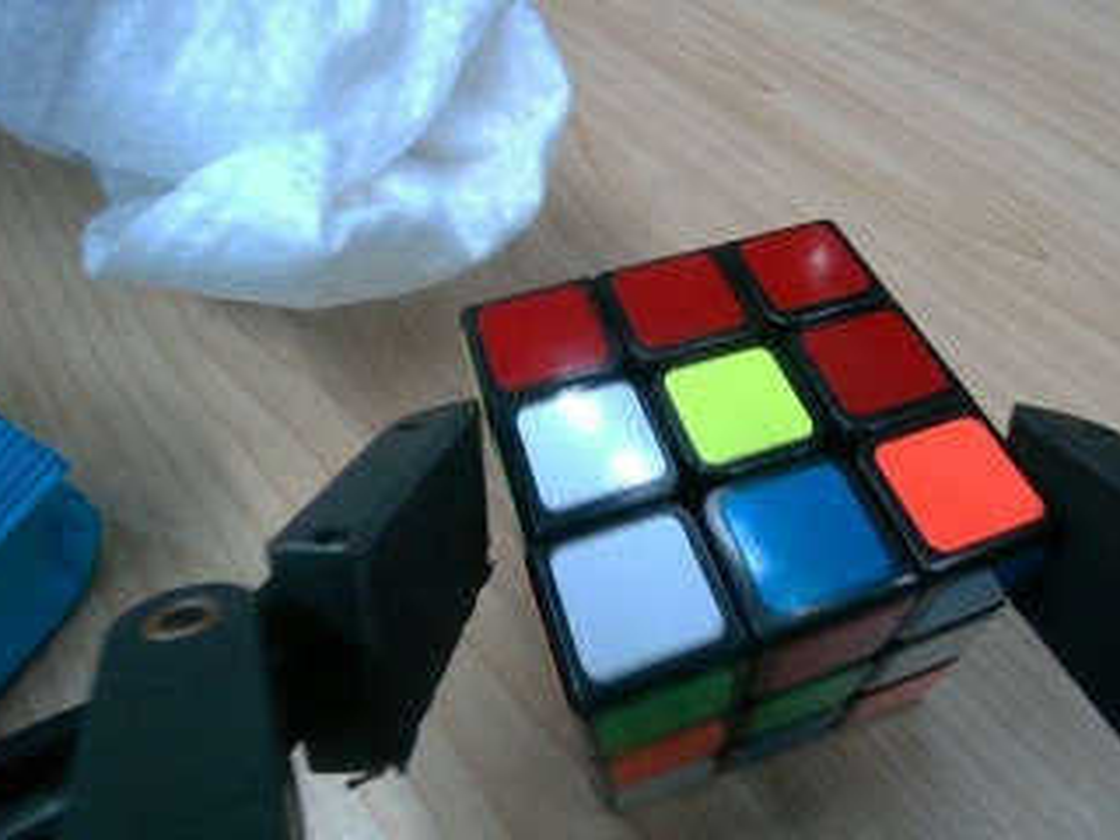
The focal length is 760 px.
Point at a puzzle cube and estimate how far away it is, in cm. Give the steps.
Pixel: (747, 509)
Edges: (526, 564), (993, 428)
Size in the image = √((993 - 526)² + (564 - 428)²) = 486 px
Physical size ≈ 5.0 cm
Depth = focal length × physical size / size in the image = 760 × 5.0 / 486 = 7.8 cm
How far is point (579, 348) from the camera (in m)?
0.084
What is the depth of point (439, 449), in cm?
8.1
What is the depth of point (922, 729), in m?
0.122
